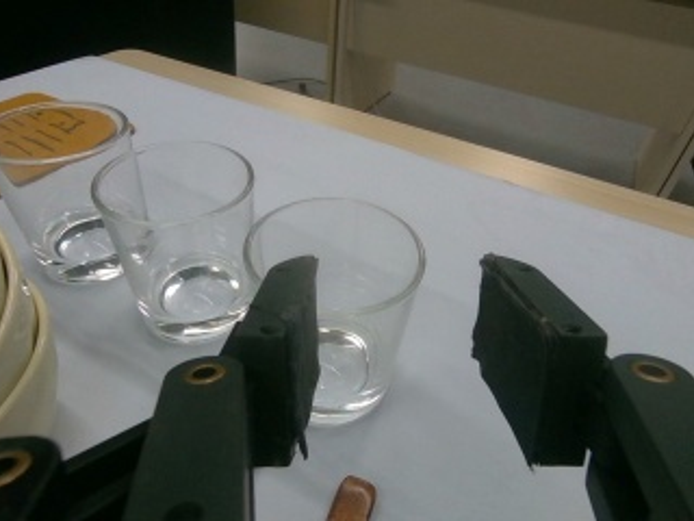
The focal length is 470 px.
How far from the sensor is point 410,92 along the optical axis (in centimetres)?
234.8

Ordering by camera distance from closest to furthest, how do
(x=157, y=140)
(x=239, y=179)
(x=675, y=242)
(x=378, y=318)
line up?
(x=378, y=318)
(x=239, y=179)
(x=675, y=242)
(x=157, y=140)

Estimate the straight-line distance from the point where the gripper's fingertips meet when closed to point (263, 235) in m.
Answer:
0.101

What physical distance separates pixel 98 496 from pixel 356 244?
171 millimetres

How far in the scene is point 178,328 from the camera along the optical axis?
0.808 ft

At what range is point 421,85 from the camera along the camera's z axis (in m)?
2.423

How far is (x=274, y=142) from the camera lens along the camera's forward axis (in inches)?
17.18

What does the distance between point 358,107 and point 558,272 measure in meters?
1.877

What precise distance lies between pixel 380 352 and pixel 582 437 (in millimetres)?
122

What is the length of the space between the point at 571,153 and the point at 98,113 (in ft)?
6.790

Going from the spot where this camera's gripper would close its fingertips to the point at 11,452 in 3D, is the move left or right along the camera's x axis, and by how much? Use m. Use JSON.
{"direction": "left", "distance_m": 0.050}

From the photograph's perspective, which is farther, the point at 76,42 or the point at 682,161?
the point at 682,161

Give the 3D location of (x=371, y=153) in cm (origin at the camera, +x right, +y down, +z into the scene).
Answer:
(2.3, -9.9, 43.4)

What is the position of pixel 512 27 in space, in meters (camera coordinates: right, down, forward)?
(0.510, -0.718, 1.436)

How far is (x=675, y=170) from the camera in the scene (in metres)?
1.456

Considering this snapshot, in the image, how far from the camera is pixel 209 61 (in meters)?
1.475

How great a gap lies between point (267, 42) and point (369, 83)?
1.005 metres

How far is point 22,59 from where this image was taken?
1014 millimetres

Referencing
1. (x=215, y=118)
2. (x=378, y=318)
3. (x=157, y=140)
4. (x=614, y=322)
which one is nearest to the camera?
(x=378, y=318)

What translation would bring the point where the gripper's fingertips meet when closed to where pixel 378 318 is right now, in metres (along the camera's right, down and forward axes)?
(0.000, 0.014, 0.058)

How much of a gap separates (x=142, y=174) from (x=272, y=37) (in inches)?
112.68

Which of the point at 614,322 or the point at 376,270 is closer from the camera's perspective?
the point at 376,270

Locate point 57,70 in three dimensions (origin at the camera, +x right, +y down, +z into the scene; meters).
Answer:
(-0.323, -0.212, 0.528)

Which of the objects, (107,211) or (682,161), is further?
(682,161)

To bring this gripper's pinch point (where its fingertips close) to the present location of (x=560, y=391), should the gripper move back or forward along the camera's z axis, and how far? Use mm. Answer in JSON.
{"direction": "back", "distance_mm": 42}

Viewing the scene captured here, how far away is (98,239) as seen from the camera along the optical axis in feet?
0.869

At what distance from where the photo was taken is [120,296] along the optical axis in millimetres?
277
